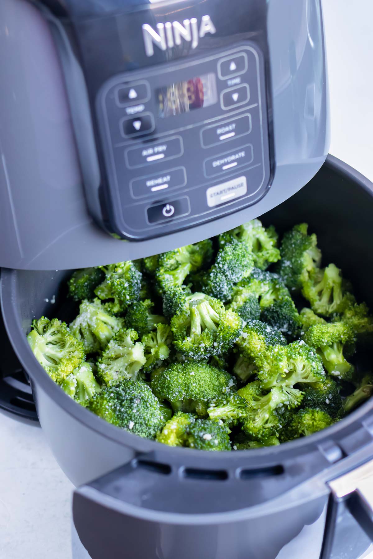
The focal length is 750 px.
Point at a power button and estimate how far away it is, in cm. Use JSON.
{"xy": [169, 210], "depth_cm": 43.6}
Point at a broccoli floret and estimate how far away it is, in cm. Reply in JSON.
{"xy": [191, 386], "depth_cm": 53.7}
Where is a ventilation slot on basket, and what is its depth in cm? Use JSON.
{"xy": [205, 474], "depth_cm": 40.8}
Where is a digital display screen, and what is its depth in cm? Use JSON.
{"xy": [187, 95], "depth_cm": 40.6}
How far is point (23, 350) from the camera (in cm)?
44.6
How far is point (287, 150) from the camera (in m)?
0.46
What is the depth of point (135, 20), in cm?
37.8
